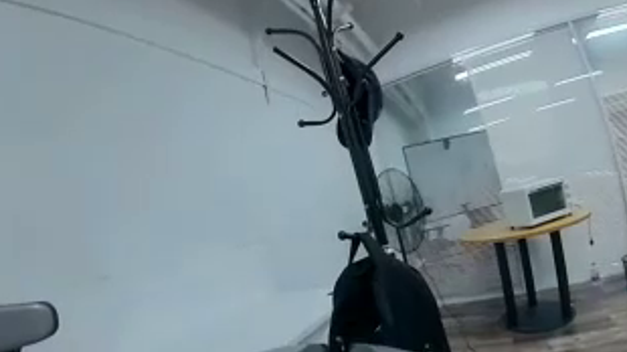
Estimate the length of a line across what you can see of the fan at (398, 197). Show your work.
Physical size ≈ 78.6 cm
Endpoints: (385, 170), (421, 243)
Apparent size = √((421 − 385)² + (243 − 170)²) = 81 px
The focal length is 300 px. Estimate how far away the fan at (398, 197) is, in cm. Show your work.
Depth = focal length × physical size / apparent size = 300 × 78.6 / 81 = 291.1 cm
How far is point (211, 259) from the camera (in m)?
1.376
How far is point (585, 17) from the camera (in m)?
2.184
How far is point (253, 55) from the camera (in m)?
2.115
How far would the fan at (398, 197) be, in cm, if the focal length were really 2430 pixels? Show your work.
Depth = focal length × physical size / apparent size = 2430 × 78.6 / 81 = 2358.0 cm
